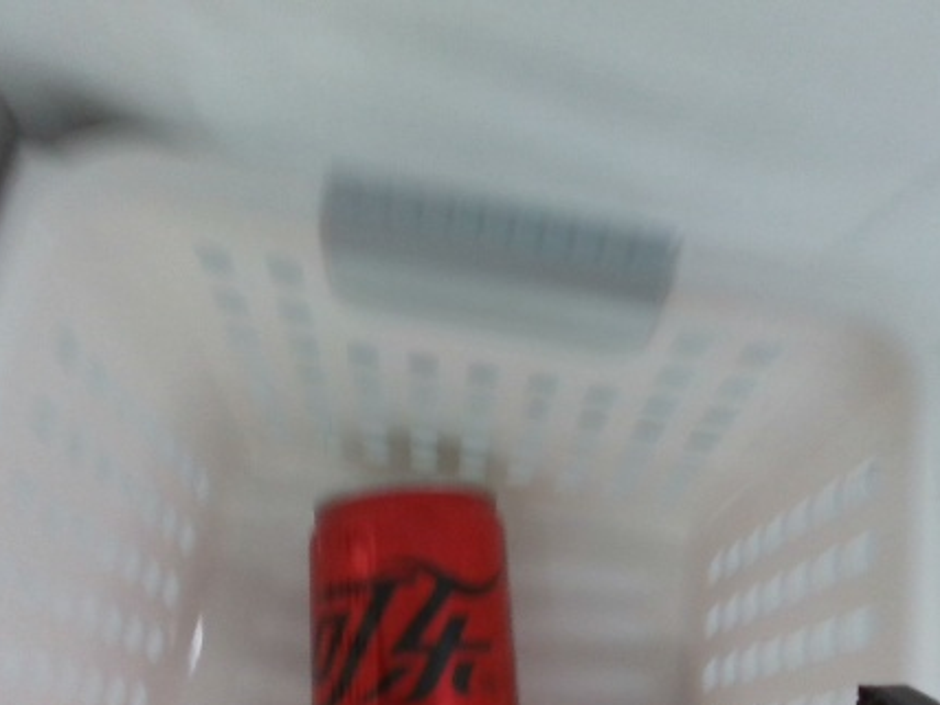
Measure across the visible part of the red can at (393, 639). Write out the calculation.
True size ≈ 5.4 cm
Edge pixels: (313, 641), (513, 638)
Apparent size = √((513 - 313)² + (641 - 638)²) = 200 px
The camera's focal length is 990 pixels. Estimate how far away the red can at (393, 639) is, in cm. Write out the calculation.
Depth = focal length × true size / apparent size = 990 × 5.4 / 200 = 26.7 cm
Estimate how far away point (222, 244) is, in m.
0.236
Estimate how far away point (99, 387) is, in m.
0.253
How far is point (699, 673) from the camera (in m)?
0.316
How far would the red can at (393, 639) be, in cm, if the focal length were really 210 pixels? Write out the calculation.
Depth = focal length × true size / apparent size = 210 × 5.4 / 200 = 5.7 cm
